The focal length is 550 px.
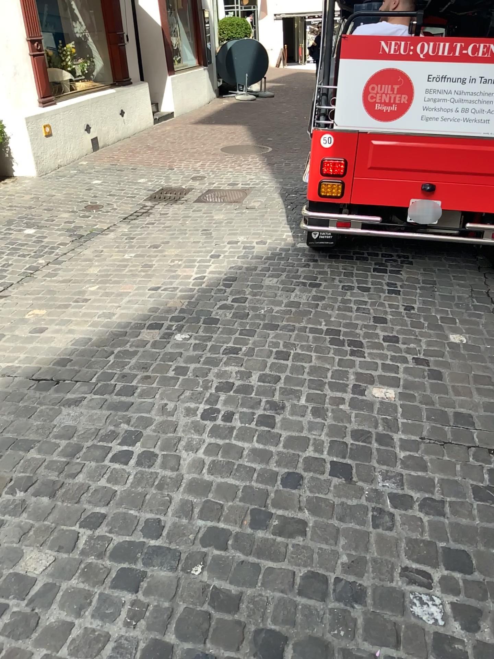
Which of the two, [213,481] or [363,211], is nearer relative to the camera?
[213,481]

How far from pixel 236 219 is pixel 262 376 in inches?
93.3

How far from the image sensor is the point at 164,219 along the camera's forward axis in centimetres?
487

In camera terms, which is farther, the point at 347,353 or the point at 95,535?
the point at 347,353

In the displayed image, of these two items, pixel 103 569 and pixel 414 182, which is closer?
pixel 103 569

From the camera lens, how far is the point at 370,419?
2303mm

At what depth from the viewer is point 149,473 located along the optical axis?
6.66ft

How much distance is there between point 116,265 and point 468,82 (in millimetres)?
2543

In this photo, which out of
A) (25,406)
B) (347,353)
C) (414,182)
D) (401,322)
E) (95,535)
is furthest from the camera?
(414,182)

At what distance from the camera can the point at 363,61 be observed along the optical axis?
311cm

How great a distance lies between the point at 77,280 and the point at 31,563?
2.38 metres

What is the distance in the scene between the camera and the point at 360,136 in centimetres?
328

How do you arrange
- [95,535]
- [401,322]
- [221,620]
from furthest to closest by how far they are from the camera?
[401,322] → [95,535] → [221,620]

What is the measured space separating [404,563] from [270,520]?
1.44ft

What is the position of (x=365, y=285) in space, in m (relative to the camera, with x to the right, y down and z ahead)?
(0.76, -0.23, 3.49)

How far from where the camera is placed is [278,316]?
10.2 ft

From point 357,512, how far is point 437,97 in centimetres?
240

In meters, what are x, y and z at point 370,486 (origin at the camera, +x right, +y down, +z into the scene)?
(0.45, 0.59, 1.96)

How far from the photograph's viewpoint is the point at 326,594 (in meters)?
1.59

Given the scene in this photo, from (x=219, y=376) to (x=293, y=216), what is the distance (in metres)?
2.31

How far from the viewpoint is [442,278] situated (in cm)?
361

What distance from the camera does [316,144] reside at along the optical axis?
3400mm

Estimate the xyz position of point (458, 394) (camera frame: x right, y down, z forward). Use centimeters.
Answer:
(95, 32, 246)
